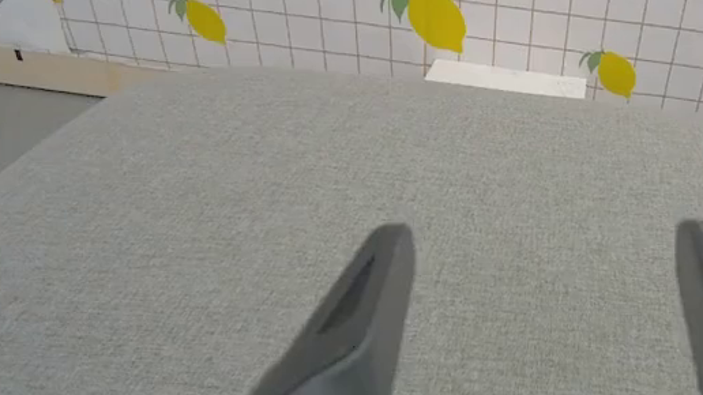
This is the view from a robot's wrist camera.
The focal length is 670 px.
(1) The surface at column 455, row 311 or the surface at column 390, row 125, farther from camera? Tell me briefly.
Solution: The more distant is the surface at column 390, row 125.
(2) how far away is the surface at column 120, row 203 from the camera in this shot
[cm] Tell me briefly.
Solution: Close to 35.0 centimetres.
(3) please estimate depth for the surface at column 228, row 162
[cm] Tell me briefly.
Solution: 36.7 centimetres from the camera.
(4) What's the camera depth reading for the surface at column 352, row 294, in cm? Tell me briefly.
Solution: About 9.7 centimetres.
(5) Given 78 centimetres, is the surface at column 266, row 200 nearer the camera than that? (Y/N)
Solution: Y
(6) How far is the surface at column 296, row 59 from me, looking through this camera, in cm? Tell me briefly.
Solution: Its depth is about 104.0 centimetres.
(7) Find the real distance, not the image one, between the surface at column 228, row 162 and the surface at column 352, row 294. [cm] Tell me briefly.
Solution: Close to 27.9 centimetres.
